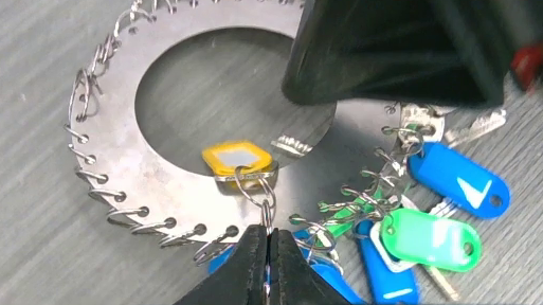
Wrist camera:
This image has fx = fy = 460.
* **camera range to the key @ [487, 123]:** 21.8 centimetres
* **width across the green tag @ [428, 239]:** 2.1 centimetres
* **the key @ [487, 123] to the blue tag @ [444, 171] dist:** 3.9 centimetres
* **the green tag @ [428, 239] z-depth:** 19.2 centimetres
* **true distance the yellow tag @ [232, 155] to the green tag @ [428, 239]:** 8.9 centimetres
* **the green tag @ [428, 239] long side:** 4.5 centimetres
